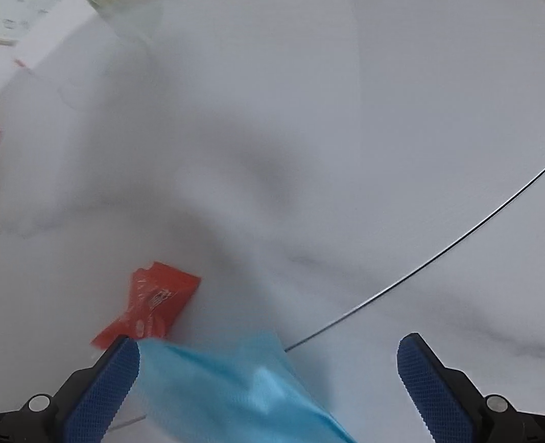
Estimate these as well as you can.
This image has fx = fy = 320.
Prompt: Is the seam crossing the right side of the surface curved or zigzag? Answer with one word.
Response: Straight.

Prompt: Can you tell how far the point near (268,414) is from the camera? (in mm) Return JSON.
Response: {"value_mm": 94}

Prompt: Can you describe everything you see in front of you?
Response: My two dark gripper fingers are at the bottom corners of the view, above a whitish surface with soft grey veining and a thin dark line running diagonally across it. Between the fingers is a light blue, crumpled item, with a small, twisted red wrapper beside it. Some blurry pale objects are in the top left corner.

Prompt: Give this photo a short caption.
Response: Two gripper fingers hover over a pale surface with a few crumpled items on it.

